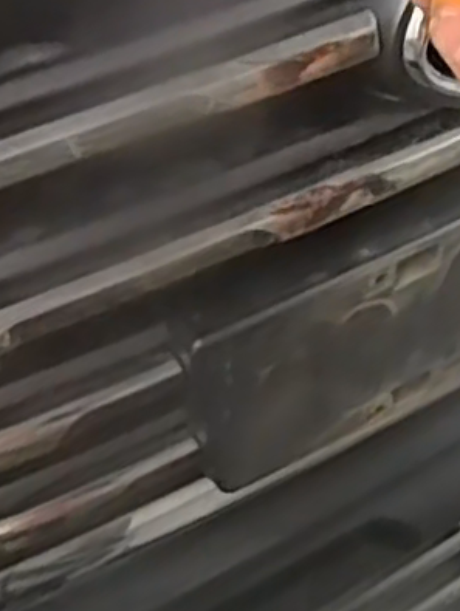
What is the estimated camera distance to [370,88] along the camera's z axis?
429 millimetres

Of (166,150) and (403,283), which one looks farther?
(403,283)

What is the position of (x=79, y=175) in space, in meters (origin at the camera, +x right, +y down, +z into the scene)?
(-0.065, -0.057, 0.421)

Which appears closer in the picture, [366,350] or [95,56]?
[95,56]

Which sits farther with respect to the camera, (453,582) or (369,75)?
(453,582)

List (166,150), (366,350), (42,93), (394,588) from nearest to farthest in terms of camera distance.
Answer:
(42,93) → (166,150) → (366,350) → (394,588)

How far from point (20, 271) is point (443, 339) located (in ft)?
0.859

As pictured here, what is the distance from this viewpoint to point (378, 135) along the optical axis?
44.2cm

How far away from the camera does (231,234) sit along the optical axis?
435mm

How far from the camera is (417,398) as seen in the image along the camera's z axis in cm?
59.2

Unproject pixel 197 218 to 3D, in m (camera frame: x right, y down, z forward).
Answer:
(-0.014, -0.039, 0.432)

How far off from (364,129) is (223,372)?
13.7cm

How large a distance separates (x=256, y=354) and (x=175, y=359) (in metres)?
0.040

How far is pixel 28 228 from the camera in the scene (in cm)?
41.7

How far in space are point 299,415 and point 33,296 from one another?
0.183m

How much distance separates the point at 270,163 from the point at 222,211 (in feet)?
0.101

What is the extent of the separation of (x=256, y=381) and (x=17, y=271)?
13.9 centimetres

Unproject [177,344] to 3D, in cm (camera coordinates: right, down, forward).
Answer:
(-2.6, 1.9, 48.0)

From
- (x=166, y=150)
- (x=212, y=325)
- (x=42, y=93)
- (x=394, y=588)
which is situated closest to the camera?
(x=42, y=93)

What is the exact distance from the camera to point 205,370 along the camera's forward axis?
474mm

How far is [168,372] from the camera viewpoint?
0.484 metres

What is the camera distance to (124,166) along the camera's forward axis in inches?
16.68

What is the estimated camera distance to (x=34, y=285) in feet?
1.370
